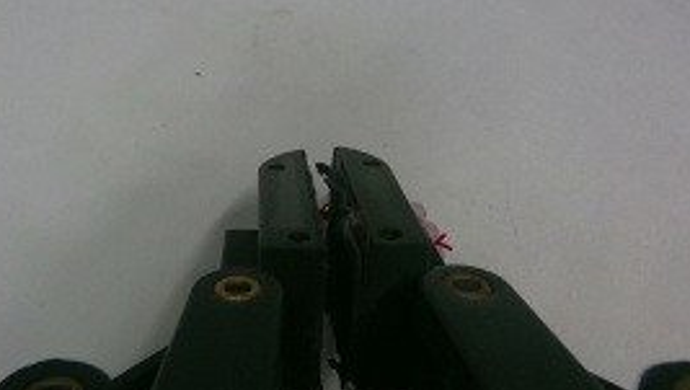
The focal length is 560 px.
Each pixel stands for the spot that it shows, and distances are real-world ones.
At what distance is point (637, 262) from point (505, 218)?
0.082 ft

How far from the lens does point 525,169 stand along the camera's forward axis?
12.2cm

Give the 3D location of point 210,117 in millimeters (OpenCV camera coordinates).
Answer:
(-30, -17, 123)

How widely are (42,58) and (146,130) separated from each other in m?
0.036

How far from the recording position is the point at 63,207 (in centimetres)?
11.2

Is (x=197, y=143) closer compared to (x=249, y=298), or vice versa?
(x=249, y=298)

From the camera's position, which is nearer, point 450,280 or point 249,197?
point 450,280

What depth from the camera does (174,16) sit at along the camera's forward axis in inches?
5.31

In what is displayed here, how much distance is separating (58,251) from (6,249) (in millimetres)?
11

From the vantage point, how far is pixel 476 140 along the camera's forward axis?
0.408 ft

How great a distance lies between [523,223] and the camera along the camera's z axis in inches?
4.61

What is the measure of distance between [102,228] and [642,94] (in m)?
0.120

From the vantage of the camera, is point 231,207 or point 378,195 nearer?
point 378,195

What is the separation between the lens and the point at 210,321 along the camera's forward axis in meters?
0.062

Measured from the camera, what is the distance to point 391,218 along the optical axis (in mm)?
78

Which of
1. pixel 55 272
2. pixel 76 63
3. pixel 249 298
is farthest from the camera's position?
pixel 76 63

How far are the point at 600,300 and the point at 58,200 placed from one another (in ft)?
0.360

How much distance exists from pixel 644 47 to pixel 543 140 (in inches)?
1.41

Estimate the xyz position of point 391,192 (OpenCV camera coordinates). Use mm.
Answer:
(6, 0, 84)

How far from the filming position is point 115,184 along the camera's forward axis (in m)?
0.115

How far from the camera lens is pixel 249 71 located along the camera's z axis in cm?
12.9

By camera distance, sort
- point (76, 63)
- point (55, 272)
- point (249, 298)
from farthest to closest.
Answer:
point (76, 63), point (55, 272), point (249, 298)

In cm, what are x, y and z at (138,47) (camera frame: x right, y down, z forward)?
(-5.0, -3.6, 13.1)
